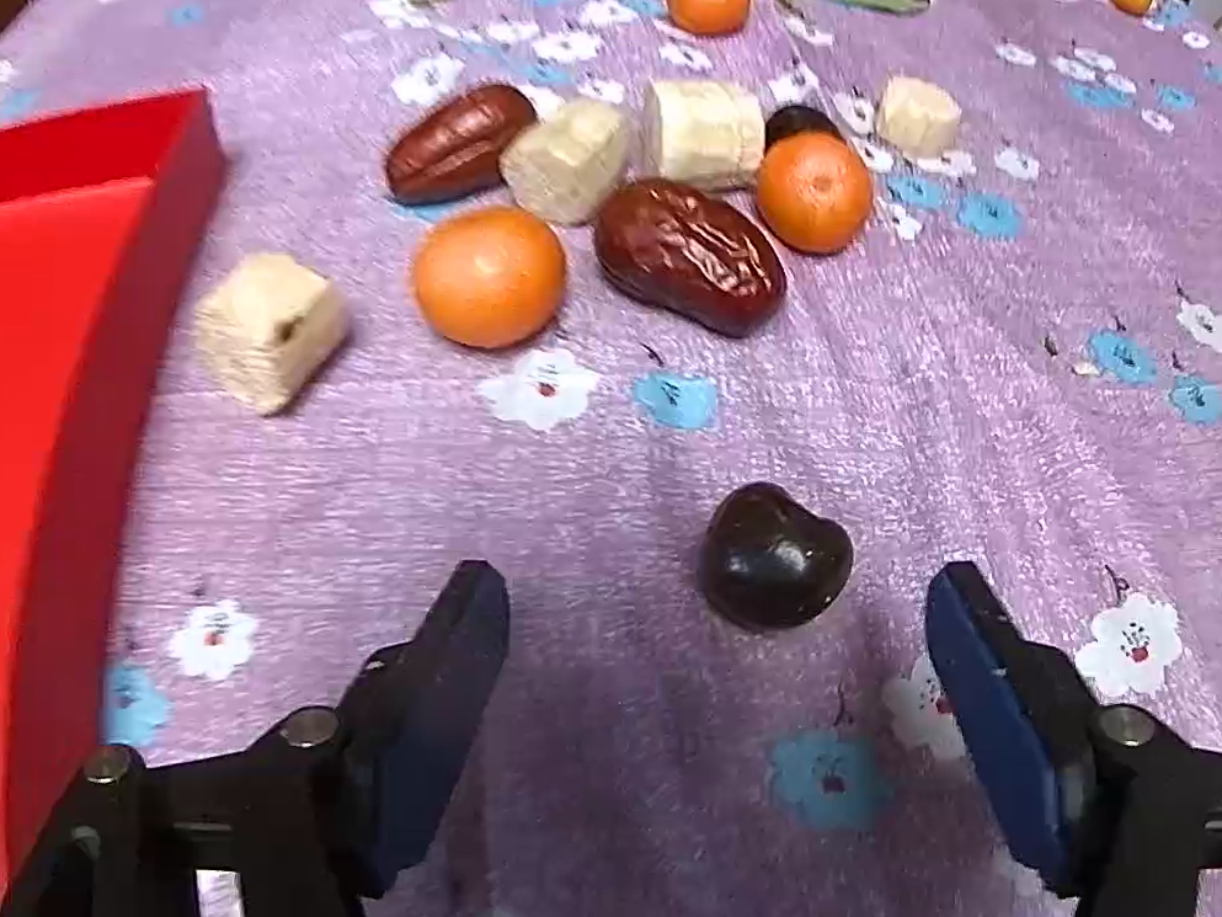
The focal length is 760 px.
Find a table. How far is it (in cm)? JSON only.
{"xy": [1092, 235], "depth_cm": 24.3}
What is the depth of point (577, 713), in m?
0.127
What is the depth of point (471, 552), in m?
0.144
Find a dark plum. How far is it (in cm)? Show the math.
Location: (774, 555)
Endpoints: (708, 525), (831, 603)
Size in pixels = √((831 - 708)² + (603 - 525)²) = 146 px
True size ≈ 2.7 cm
Distance = focal length · true size / size in pixels = 760 · 2.7 / 146 = 14.1 cm
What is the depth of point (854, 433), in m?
0.175
